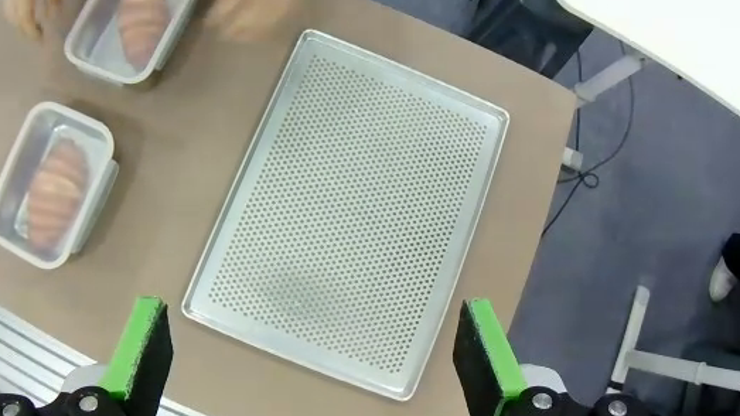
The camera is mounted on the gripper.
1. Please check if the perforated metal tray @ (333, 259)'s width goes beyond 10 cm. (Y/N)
Y
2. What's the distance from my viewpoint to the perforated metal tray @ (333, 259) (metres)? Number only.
0.629
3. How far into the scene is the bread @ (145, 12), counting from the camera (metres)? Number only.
0.674
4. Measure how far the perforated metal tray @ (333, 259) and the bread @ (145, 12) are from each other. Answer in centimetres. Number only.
42.5
